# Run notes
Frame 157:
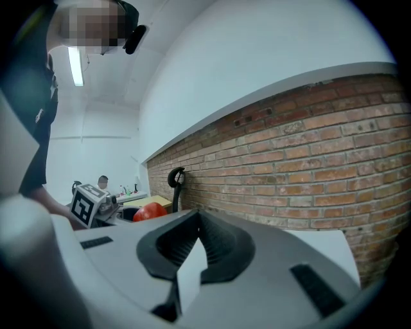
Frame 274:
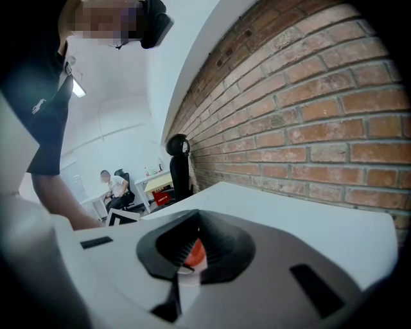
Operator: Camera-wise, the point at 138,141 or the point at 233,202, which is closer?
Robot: the point at 233,202
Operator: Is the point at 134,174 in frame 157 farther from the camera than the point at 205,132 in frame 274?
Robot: yes
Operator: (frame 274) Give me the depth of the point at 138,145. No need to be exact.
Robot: roughly 204 centimeters
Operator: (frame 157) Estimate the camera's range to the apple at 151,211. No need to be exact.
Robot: roughly 18 centimeters
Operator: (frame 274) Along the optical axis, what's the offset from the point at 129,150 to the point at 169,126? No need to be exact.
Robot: roughly -71 centimeters
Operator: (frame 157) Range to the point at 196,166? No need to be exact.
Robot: roughly 81 centimeters
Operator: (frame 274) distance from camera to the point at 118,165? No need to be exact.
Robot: roughly 183 centimeters
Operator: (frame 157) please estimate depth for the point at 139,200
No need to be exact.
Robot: roughly 128 centimeters
